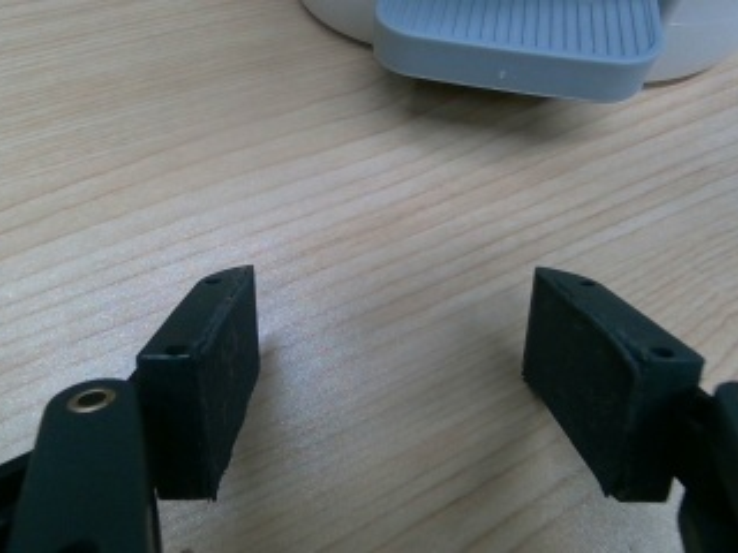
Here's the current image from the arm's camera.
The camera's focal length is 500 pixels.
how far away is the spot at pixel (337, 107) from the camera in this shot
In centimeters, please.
about 14.5 cm
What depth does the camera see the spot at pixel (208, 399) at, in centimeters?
about 6.7 cm
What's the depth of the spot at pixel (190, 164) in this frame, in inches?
about 5.2 in
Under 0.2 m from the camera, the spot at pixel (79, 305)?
yes
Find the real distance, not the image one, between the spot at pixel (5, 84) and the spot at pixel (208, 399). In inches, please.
about 5.5 in
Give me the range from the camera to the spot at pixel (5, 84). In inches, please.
about 5.7 in
